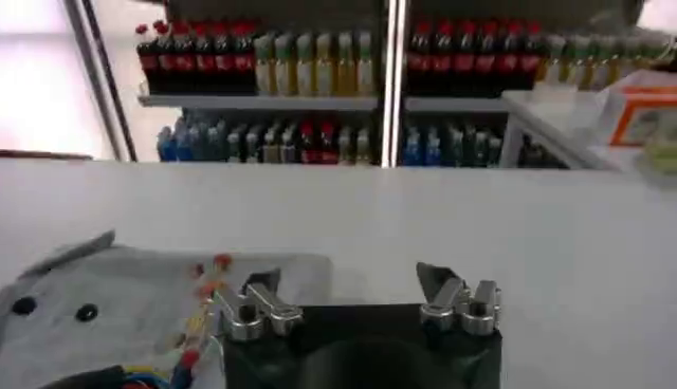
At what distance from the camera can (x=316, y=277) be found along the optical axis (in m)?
0.322

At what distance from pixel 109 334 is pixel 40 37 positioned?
7.800ft

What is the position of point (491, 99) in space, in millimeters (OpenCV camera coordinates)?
(493, -336, 1157)

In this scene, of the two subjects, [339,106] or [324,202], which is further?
[339,106]

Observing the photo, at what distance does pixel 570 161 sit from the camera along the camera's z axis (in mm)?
704

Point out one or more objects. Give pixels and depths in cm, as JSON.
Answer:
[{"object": "shirt", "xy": [116, 306], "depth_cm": 29.1}]

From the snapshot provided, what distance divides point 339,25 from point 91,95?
4.950 feet

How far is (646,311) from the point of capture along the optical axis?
0.936ft

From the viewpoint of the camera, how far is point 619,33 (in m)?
1.139

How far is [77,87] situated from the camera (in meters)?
1.982

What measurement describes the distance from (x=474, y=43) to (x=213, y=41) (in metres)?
0.888

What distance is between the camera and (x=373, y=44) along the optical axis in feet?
3.854

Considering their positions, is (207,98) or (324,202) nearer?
(324,202)

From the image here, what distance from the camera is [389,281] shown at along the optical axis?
1.040ft

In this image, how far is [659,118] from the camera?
59.9cm

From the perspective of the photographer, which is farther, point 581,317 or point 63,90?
point 63,90

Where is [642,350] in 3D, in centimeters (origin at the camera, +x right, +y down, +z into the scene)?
(21.9, 10.9, 25.4)

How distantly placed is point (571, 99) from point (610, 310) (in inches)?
31.32
